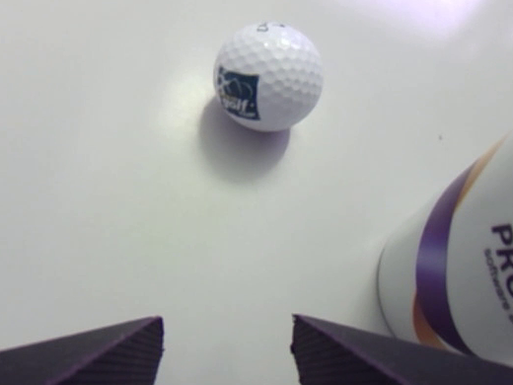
The depth of the white golf ball is 14.9 centimeters.
The estimated width of the white golf ball is 3.9 centimeters.
